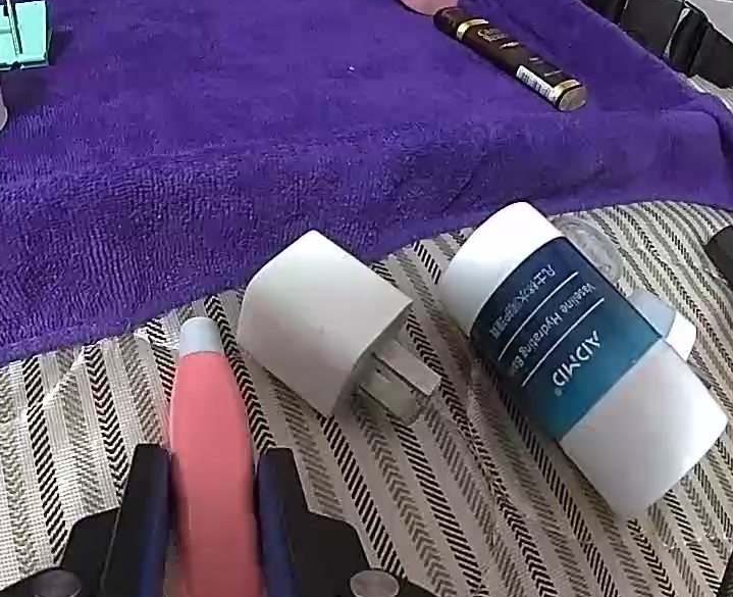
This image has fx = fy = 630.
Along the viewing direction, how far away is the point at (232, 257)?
About 145 mm
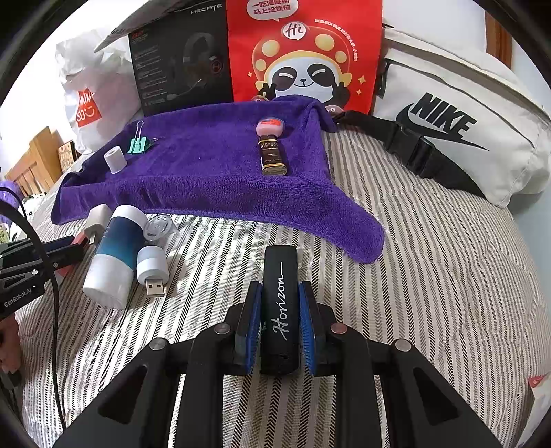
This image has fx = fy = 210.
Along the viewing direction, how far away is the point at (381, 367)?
About 62 mm
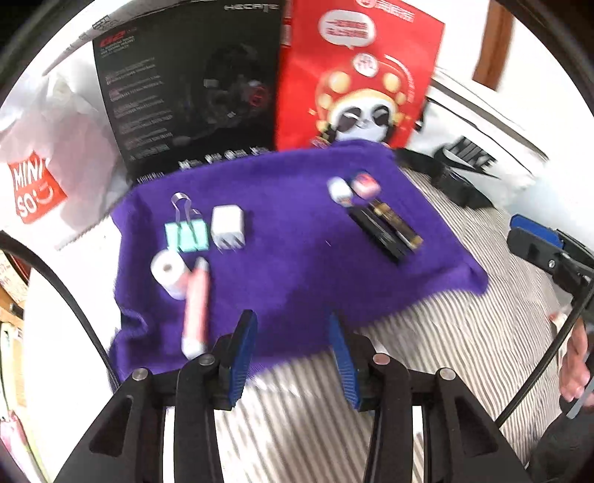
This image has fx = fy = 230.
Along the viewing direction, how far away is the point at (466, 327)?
About 186 mm
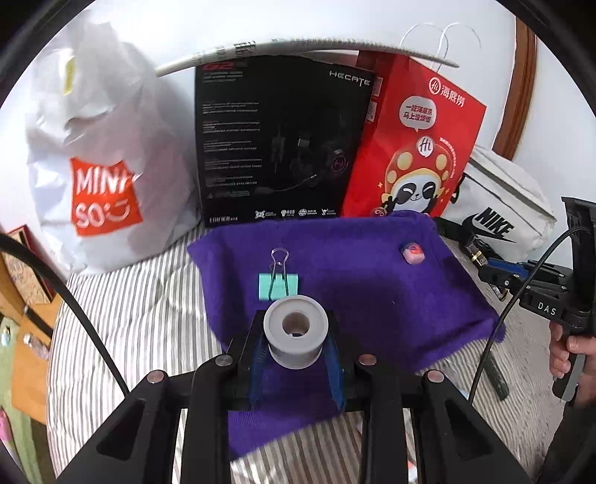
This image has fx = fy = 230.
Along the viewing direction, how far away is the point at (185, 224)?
About 284 mm
